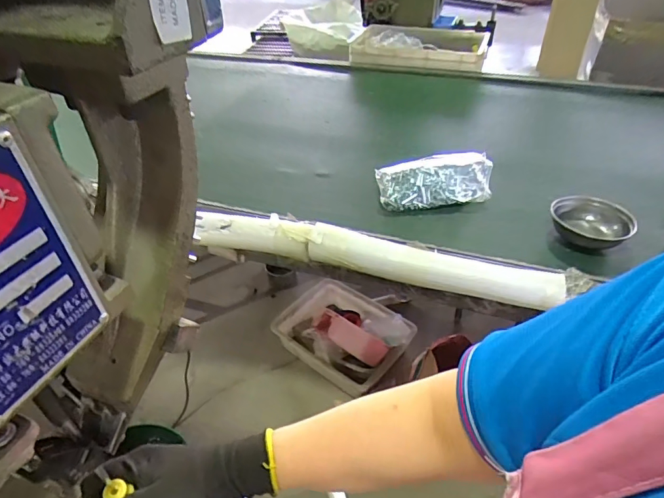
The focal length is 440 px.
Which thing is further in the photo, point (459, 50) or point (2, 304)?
point (459, 50)

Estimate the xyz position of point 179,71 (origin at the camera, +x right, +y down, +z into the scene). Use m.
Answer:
(-0.082, -0.095, 0.236)

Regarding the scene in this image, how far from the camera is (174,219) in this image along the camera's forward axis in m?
0.271

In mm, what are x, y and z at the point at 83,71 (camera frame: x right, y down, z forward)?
(-116, -83, 207)

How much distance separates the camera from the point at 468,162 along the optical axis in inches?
43.81

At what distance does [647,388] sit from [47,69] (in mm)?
317

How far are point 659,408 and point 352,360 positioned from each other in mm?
1563

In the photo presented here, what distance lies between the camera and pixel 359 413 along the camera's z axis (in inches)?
14.56

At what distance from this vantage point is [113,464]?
34.3cm

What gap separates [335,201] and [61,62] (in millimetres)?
942

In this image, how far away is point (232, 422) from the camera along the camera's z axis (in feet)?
5.744

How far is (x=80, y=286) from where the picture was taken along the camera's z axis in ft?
0.722

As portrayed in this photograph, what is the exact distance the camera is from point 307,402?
1.857 m

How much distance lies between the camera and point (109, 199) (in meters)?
0.262

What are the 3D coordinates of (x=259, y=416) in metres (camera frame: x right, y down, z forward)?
(-0.295, 0.679, 1.791)

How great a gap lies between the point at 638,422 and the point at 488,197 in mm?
955

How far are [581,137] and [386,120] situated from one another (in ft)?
2.142

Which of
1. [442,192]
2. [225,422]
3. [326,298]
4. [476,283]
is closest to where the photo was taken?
[476,283]

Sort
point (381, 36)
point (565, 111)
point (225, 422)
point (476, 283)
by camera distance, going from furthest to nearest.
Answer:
point (381, 36), point (225, 422), point (565, 111), point (476, 283)

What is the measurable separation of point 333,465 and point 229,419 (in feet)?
5.063

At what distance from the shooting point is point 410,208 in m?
1.057

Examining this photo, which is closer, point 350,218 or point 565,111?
point 350,218

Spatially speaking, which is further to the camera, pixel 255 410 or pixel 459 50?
pixel 459 50
